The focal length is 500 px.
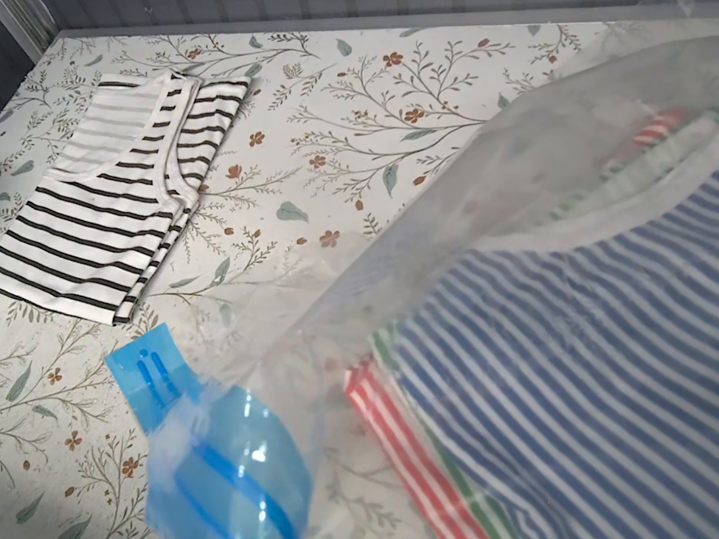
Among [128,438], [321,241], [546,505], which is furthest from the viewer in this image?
[321,241]

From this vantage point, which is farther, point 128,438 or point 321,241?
point 321,241

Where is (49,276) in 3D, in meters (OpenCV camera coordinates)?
(-0.295, 0.006, 0.433)

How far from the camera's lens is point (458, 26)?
0.501 meters

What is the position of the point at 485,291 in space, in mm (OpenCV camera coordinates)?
(68, 13, 295)

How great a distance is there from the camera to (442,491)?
262mm

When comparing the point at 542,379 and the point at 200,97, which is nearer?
the point at 542,379

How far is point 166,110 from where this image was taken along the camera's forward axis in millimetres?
507

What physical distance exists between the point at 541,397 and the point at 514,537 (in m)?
0.065

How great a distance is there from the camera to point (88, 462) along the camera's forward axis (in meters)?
0.336

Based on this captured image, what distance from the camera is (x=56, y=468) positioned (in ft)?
1.105

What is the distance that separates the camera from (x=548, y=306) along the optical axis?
28.3 centimetres

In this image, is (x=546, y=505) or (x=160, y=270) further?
(x=160, y=270)

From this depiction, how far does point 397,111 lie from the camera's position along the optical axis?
1.507 ft

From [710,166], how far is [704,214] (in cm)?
3.2

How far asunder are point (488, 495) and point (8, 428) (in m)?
0.367

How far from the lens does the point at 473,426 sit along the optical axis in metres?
0.265

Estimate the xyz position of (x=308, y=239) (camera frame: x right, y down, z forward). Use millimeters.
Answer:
(-45, -22, 406)

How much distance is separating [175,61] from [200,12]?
0.087 meters

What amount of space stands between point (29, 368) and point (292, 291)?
0.240 m

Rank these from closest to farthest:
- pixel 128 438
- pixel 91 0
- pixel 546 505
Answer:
pixel 546 505, pixel 128 438, pixel 91 0

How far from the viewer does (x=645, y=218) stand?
30.3cm

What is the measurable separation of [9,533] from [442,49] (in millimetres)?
520
